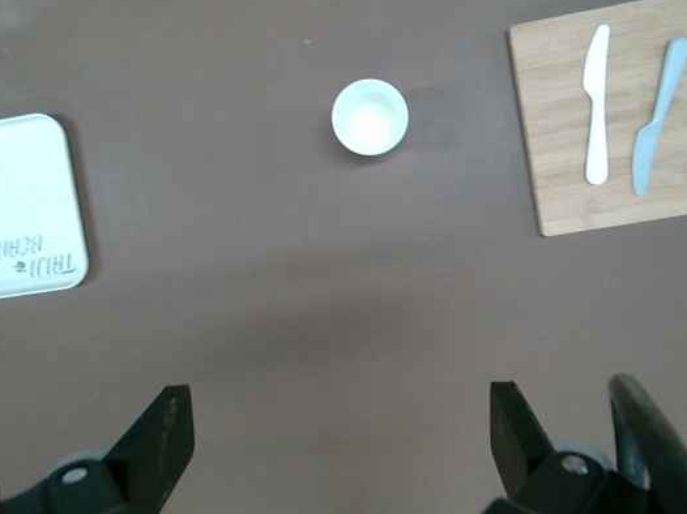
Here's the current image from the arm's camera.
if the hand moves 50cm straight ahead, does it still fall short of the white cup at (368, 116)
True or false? False
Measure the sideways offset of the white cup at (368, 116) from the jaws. Right: 0.9cm
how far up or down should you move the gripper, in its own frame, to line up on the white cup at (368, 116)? Up: 11.3cm
